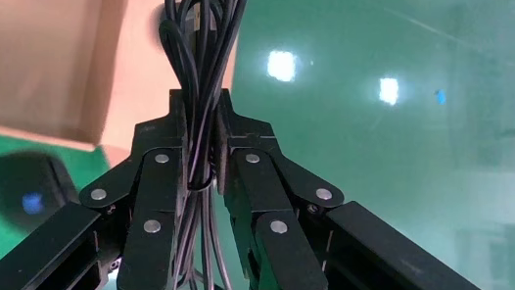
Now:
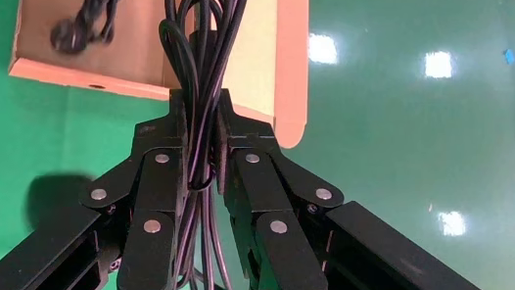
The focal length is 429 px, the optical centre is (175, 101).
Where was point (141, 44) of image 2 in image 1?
[60, 93]
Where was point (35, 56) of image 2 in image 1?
out of view
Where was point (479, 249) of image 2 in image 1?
hidden
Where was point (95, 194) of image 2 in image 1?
on the gripper
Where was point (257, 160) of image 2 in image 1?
on the gripper
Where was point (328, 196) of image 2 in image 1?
on the gripper
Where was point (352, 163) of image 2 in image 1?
hidden
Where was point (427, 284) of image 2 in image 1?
on the gripper
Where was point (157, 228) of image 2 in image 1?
on the gripper
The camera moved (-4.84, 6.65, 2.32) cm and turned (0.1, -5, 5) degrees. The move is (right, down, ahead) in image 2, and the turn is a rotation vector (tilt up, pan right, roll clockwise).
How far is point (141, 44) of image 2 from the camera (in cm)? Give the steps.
Match in image 1: (60, 93)
Lens distortion: small
Corrected for the turn = (60, 93) rotated by (-0.1, 5, -5) degrees = (99, 102)
Parallax in y = 102 - 44 = 58 px
Pixels from centre = 102 - 101 = 1 px
Depth = (focal length * move down - pixels from centre * move ahead) / parallax = (429 * 6.65 - 1 * 2.32) / 58 = (2852.85 - 2.32) / 58 = 2850.53 / 58 = 49.1 cm
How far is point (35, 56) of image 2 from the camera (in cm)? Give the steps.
Match in image 1: out of view, so can't triangulate
Depth ~ 43.9 cm
